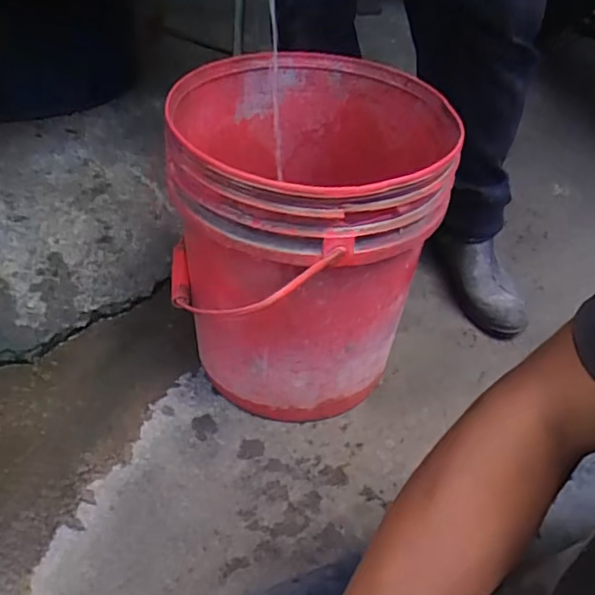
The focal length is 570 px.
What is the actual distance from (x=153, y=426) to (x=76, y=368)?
15.6cm

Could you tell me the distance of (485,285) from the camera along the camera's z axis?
922mm

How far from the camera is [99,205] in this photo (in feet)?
3.280

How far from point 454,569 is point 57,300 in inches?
28.40

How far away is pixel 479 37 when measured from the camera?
2.338 feet

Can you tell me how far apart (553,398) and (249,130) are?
1.849ft

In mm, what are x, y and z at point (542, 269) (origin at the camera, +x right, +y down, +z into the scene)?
(454, -53, 1053)

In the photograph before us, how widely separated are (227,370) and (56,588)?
0.976ft

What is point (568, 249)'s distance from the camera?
3.627 feet

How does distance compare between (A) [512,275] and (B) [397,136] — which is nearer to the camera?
(B) [397,136]

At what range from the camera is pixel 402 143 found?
697mm

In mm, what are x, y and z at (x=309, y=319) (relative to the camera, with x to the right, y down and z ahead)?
(13, 24, 608)

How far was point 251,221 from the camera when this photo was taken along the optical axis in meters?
0.521

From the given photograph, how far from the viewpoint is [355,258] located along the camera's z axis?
53.3 centimetres

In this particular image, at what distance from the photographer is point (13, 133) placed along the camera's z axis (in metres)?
1.138

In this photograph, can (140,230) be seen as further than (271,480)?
Yes

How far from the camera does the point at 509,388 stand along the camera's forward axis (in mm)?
328

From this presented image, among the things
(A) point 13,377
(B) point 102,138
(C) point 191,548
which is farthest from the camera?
(B) point 102,138

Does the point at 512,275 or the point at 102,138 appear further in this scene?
the point at 102,138

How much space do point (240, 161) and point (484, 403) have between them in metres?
0.546

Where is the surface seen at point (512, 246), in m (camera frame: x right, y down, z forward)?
(0.415, -0.099, 1.093)

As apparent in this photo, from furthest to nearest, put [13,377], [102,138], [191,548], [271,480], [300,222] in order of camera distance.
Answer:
[102,138], [13,377], [271,480], [191,548], [300,222]

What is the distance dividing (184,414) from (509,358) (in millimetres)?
491
